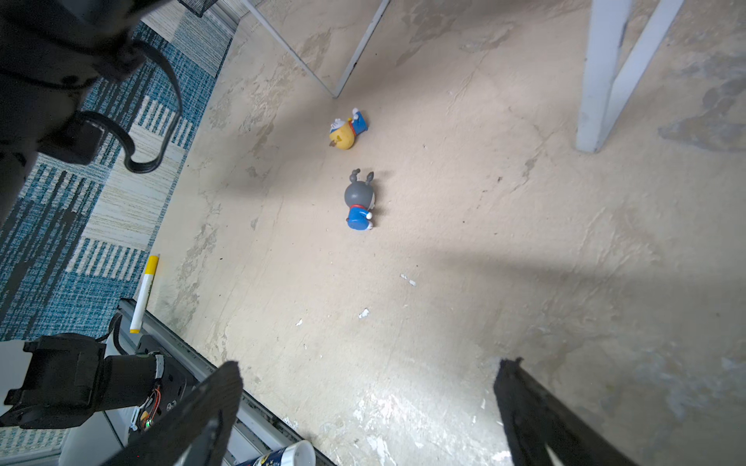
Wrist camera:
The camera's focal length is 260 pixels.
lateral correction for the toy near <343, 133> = left
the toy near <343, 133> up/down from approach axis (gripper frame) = 1.8 inches up
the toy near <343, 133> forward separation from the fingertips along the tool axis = 9.2 inches
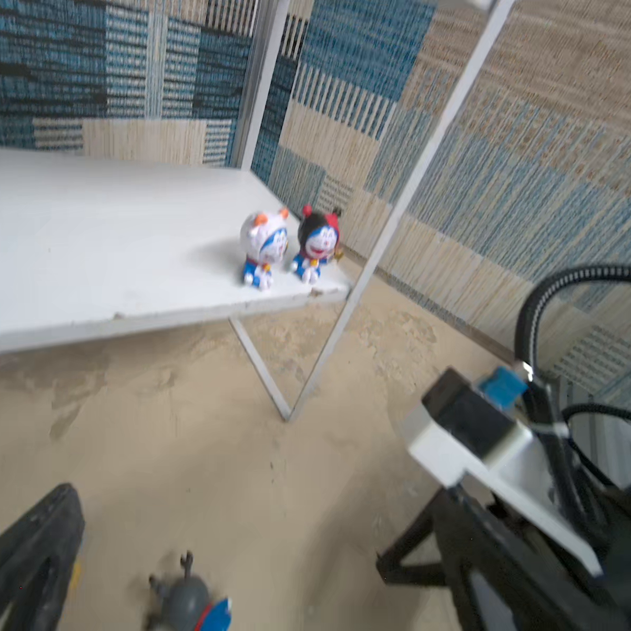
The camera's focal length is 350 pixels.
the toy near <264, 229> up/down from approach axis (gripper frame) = 1.2 inches up
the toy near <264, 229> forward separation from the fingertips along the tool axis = 5.7 inches
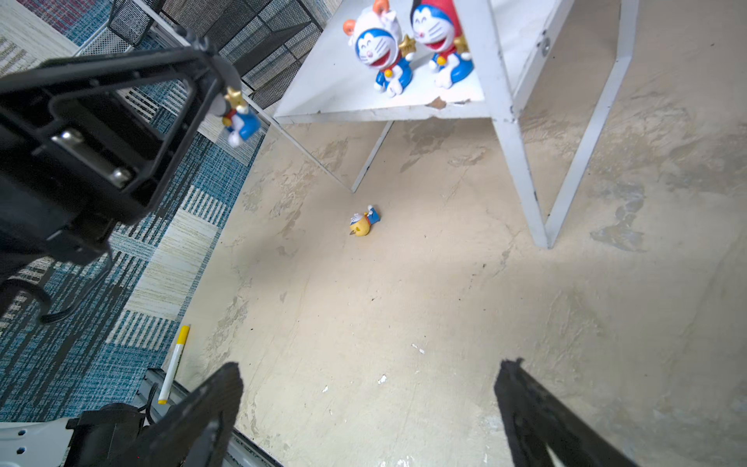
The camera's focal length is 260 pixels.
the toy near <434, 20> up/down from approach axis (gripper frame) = 4.5 inches up
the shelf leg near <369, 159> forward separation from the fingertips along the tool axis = 15.1 inches
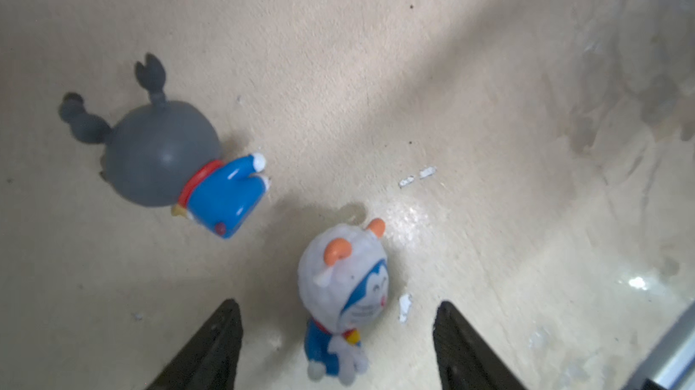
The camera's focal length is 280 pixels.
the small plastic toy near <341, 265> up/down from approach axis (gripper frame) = 1.0 inches up
